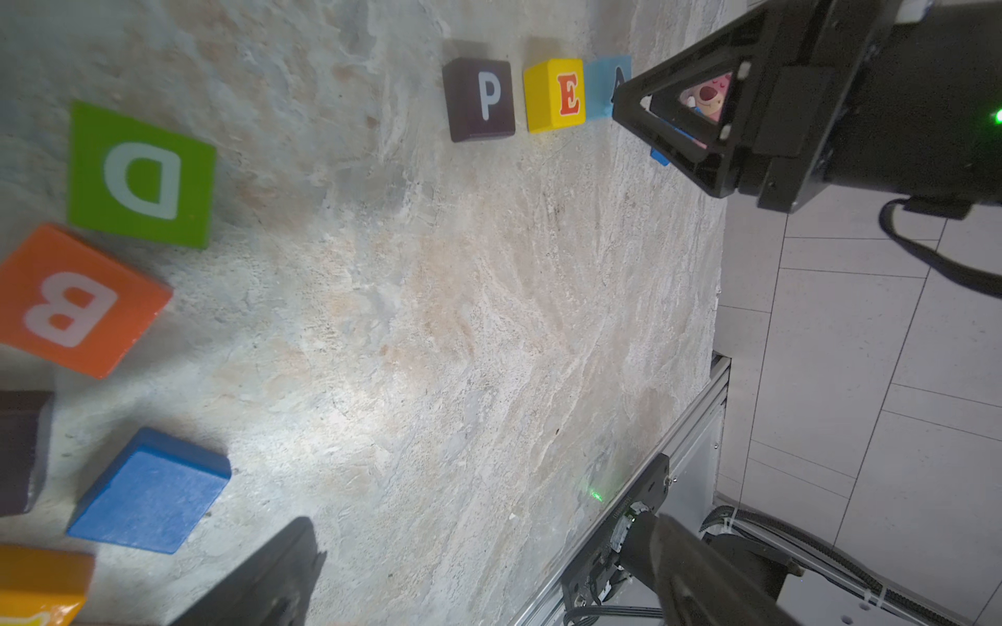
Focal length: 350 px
The distance from the camera to the yellow block located at (x=555, y=79) comes out to seven inches.
